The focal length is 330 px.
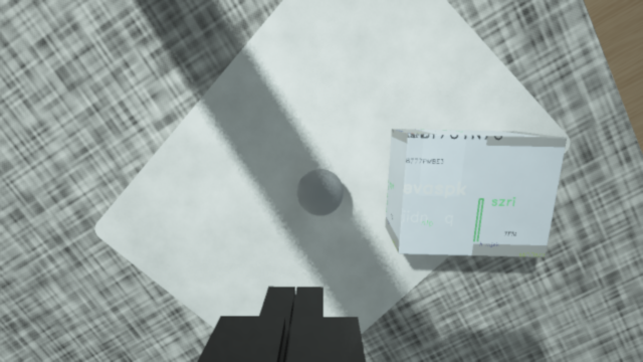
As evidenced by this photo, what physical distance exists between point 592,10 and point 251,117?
1.341 m

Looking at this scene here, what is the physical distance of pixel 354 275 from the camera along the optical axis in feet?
1.115

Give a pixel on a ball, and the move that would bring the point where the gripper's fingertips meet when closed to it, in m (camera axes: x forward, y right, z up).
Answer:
[319,192], offset (0.141, 0.009, 0.043)

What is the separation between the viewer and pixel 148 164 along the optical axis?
1.040 ft

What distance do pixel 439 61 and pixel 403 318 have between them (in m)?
0.262

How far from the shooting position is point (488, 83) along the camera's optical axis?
0.297 meters

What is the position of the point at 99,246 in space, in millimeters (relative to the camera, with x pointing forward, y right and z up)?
(339, -229, -68)

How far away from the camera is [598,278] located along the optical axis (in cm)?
34.0

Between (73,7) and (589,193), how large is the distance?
50.9cm

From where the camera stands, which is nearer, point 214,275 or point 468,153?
point 468,153

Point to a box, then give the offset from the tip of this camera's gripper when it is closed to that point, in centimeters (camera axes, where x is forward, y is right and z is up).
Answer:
(472, 191), offset (11.6, 12.7, 4.5)

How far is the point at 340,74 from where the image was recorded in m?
0.297

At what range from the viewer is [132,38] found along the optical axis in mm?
294

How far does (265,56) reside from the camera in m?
0.294

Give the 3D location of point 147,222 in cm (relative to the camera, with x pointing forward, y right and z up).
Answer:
(33.0, -17.5, -4.2)

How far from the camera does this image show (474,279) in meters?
0.342

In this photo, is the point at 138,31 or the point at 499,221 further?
the point at 138,31

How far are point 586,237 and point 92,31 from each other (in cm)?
51.0
